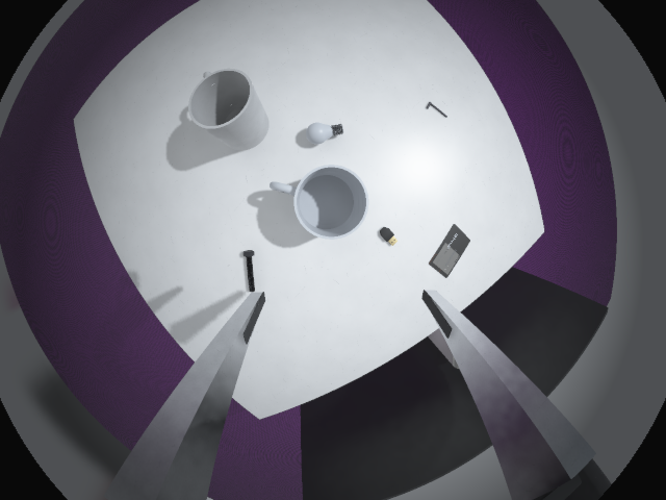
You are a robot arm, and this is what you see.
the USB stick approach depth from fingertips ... 21.4 centimetres.
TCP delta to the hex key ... Right 17.6 centimetres / up 19.0 centimetres / forward 25.8 centimetres.
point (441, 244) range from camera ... 36.1 centimetres.
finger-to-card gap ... 31.2 centimetres.
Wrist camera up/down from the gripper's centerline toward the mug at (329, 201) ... Up.
